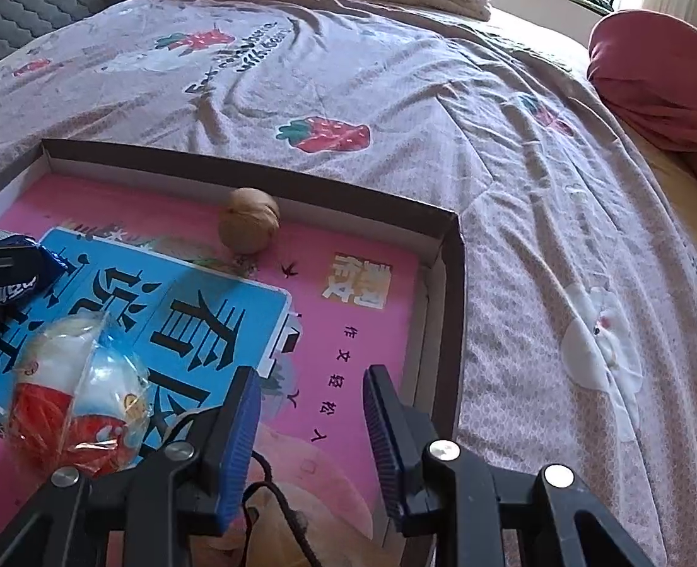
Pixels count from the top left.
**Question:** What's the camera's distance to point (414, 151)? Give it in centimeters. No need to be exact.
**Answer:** Around 29 cm.

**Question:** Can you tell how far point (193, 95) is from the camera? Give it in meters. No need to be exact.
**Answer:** Approximately 0.31 m.

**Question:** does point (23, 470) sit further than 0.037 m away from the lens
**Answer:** yep

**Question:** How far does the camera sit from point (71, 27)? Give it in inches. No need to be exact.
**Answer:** I'd say 19 in.

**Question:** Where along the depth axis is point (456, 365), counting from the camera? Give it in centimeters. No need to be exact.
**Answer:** Point (456, 365) sits about 14 cm away.

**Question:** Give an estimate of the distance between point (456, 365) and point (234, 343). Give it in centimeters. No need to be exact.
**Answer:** Just about 9 cm.

